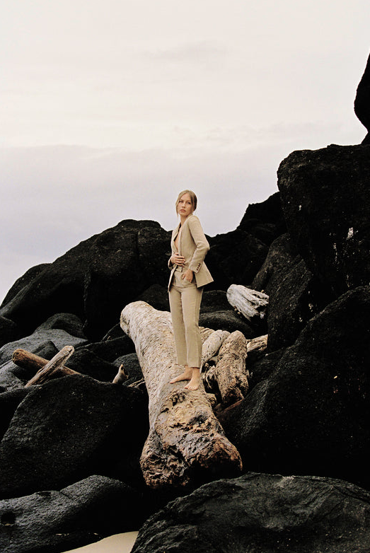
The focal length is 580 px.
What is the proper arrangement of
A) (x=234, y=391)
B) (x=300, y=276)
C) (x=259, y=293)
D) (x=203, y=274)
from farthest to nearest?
(x=259, y=293) → (x=300, y=276) → (x=234, y=391) → (x=203, y=274)

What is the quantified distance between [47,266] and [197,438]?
1573 centimetres

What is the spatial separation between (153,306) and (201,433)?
28.4 ft

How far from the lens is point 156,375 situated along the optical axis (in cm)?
713

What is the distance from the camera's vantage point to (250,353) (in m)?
9.10

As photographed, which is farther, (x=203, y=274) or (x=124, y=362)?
(x=124, y=362)

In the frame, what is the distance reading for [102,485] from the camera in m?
5.46

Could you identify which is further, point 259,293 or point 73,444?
point 259,293

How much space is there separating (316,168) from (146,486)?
4.73 metres

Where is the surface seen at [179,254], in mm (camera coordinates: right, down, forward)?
(-63, -248, 6438)

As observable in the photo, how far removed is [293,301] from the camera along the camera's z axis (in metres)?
8.58

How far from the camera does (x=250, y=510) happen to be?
12.6 feet

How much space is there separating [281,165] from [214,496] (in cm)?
566

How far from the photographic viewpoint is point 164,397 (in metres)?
6.14

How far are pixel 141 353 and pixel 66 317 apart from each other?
8846mm

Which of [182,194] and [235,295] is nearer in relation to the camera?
[182,194]

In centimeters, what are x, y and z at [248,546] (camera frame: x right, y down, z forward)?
(39, 167, 358)

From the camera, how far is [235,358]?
8.14 metres

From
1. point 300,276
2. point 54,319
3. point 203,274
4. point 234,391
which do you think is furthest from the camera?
point 54,319

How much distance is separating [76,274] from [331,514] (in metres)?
14.4

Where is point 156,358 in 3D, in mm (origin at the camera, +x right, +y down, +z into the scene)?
(-375, 1082, 7658)

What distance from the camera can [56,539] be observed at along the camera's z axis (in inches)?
194

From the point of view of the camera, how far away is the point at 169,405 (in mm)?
5934
